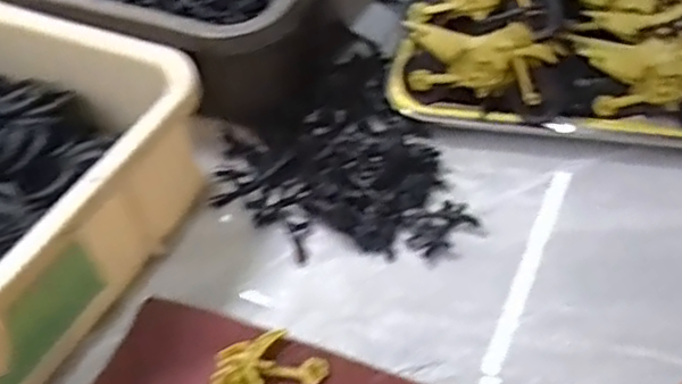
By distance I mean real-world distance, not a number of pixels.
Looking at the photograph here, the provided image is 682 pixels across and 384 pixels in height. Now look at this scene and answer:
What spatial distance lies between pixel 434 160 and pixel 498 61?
0.268ft

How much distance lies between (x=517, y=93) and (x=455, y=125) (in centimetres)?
5.2

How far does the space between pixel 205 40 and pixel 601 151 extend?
277mm

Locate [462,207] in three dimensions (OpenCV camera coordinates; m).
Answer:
(0.081, 0.010, 0.499)

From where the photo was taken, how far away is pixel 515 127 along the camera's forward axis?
531 millimetres

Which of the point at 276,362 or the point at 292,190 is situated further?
the point at 292,190

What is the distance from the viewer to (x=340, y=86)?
57.7 cm

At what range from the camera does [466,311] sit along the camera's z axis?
0.46m

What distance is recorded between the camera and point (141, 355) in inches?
17.71

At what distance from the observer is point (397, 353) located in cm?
44.7

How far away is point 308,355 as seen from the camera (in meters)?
0.44

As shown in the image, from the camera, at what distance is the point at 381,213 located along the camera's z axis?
1.624 ft

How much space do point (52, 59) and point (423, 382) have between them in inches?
12.72

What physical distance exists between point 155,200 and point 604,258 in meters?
0.28

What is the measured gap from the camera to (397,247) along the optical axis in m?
0.49

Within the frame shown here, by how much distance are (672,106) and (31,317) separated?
41.7 centimetres

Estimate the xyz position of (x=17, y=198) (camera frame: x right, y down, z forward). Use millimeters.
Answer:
(-191, 3, 492)

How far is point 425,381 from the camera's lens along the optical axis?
1.415ft

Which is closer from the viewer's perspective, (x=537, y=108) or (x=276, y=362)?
(x=276, y=362)

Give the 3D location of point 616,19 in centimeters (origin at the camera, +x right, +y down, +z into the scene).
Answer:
(20.7, -12.9, 54.2)
